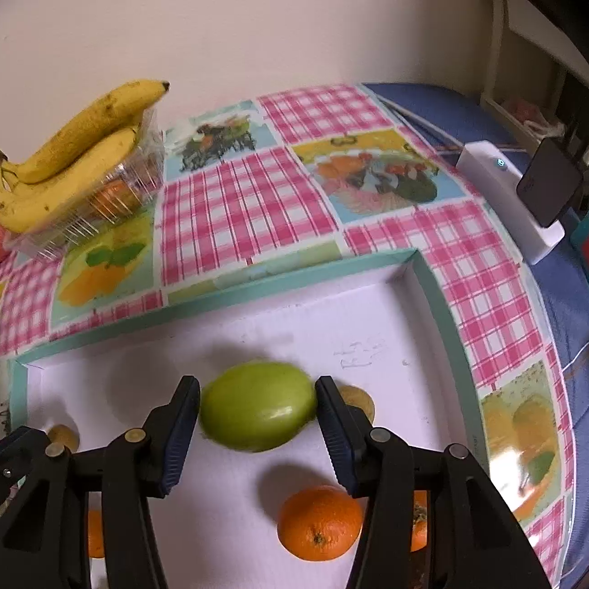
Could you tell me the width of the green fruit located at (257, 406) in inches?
Approx. 1.8 inches.
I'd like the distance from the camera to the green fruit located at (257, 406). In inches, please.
Approx. 3.9 inches.
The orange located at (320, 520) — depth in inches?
Approx. 3.4 inches.
